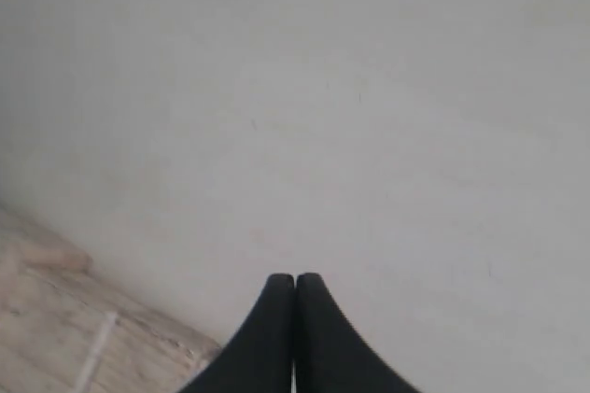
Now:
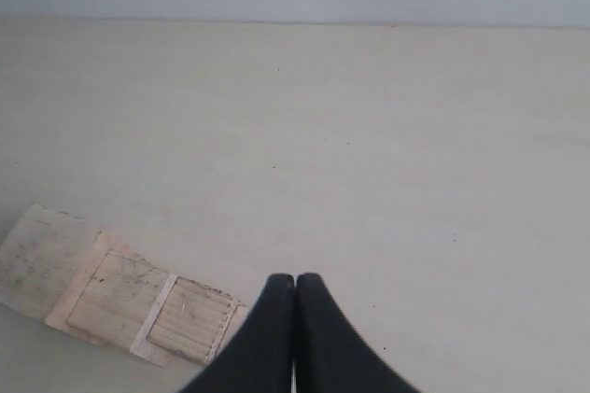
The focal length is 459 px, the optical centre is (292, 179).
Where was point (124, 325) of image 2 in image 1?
[48, 385]
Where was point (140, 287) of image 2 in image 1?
[68, 332]
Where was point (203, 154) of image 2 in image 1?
[164, 99]
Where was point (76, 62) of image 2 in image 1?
out of view
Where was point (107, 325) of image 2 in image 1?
[27, 380]
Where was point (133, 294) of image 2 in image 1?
[59, 342]
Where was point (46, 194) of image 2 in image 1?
out of view
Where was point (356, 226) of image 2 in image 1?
[365, 237]
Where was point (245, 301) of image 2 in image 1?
[214, 323]
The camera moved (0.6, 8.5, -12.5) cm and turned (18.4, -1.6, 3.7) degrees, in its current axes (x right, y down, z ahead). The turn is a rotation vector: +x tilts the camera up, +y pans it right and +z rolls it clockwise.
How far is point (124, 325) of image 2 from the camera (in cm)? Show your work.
In image 1: (48, 385)
Lens distortion: small
Corrected for the turn = (48, 385) rotated by (-18.4, 1.6, -3.7) degrees = (30, 615)
Disparity in y = 615 - 325 = 290 px
Pixels from centre = 615 - 179 = 436 px
Depth = (focal length * move down - pixels from centre * move ahead) / disparity = (459 * 8.5 - 436 * (-12.5)) / 290 = (3901.5 - (-5450)) / 290 = 9351.5 / 290 = 32.2 cm
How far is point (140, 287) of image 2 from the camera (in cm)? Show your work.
In image 1: (68, 332)
Lens distortion: small
Corrected for the turn = (68, 332) rotated by (-18.4, 1.6, -3.7) degrees = (60, 537)
Disparity in y = 537 - 287 = 250 px
Pixels from centre = 537 - 179 = 358 px
Depth = (focal length * move down - pixels from centre * move ahead) / disparity = (459 * 8.5 - 358 * (-12.5)) / 250 = (3901.5 - (-4475)) / 250 = 8376.5 / 250 = 33.5 cm
